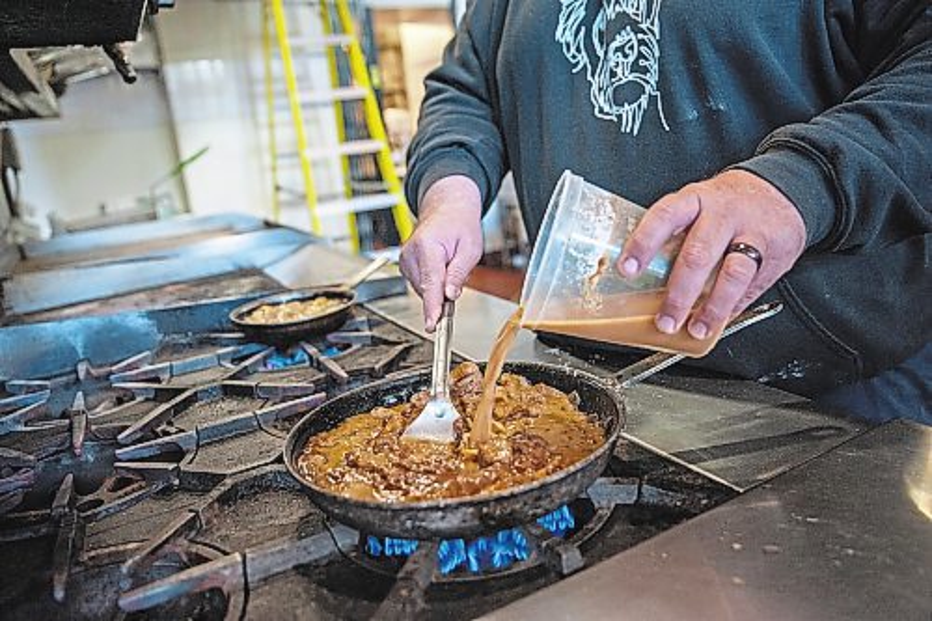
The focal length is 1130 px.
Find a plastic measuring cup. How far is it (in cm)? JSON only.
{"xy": [593, 275], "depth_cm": 100.1}
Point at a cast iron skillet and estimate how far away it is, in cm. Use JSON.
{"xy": [461, 508], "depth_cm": 90.2}
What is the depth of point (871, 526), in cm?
92.0
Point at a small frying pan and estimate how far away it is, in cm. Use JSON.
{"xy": [308, 323], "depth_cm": 157.4}
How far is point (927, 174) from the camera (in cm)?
106.0
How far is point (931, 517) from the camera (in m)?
0.927
